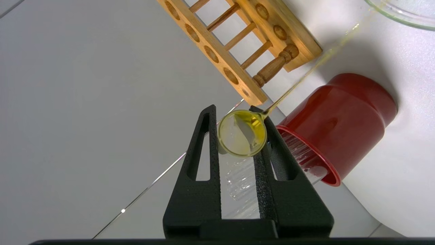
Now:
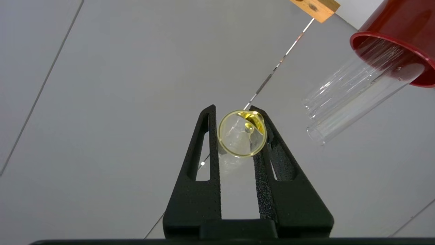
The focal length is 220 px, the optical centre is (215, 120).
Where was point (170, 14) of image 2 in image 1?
[113, 53]
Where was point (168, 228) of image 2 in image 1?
on the gripper
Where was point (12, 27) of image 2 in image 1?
out of view
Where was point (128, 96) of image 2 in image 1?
[37, 128]
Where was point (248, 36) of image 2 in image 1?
[188, 95]
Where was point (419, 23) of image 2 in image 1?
[324, 132]
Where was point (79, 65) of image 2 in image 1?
out of view
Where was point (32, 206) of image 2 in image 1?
out of view
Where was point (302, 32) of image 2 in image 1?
[238, 103]
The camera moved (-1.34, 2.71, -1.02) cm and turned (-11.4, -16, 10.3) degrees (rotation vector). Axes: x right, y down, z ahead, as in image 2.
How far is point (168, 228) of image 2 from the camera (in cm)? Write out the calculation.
In image 1: it moves with the camera, so can't triangulate
Estimated depth ≈ 6.7 cm
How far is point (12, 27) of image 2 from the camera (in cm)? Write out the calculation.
In image 1: out of view, so can't triangulate
Estimated depth ≈ 46.5 cm
